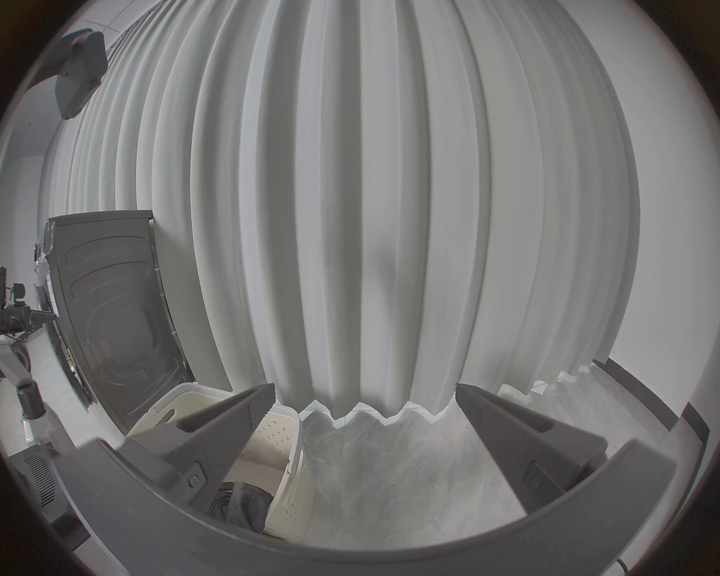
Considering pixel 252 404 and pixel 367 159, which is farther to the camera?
pixel 367 159

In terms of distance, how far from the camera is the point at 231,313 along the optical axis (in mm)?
601

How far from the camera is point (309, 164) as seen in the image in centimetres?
46.3

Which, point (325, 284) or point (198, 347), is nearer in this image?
point (325, 284)

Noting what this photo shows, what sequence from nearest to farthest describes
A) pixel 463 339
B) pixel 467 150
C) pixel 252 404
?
pixel 252 404
pixel 467 150
pixel 463 339

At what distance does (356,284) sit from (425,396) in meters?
0.515

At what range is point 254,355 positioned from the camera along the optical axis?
68.8 cm

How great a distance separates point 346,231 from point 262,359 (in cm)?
59.5

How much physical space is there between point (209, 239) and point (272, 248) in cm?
23.1

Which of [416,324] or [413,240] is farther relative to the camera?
[416,324]

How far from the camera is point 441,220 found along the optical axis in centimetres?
52.3

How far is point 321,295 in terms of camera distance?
1.740 feet

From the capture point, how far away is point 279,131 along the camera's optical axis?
1.413ft

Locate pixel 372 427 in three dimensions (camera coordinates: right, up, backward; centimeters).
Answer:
(4.7, -53.9, -65.6)

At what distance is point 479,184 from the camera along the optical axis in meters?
0.434

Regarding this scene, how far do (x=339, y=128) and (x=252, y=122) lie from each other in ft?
0.814

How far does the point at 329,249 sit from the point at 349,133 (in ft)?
1.077

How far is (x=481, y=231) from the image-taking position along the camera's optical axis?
19.21 inches

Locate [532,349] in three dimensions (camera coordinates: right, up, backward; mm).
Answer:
(721, -259, -632)

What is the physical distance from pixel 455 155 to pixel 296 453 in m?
0.777

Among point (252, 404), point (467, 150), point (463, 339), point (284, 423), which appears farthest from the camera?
point (463, 339)

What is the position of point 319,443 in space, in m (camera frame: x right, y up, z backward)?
(-0.146, -0.561, -0.582)

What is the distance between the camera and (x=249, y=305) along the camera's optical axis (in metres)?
0.644
